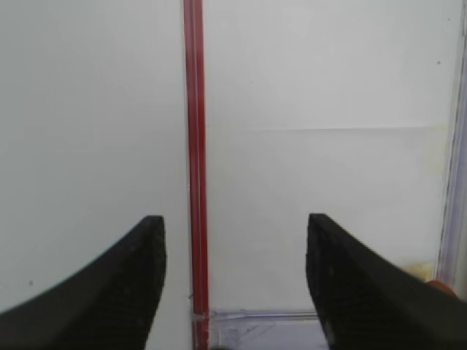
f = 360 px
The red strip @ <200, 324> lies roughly 16 cm from the fingertips.
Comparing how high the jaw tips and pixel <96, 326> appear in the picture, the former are higher.
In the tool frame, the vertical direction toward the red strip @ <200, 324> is down.
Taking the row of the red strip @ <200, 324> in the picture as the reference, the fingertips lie above it.
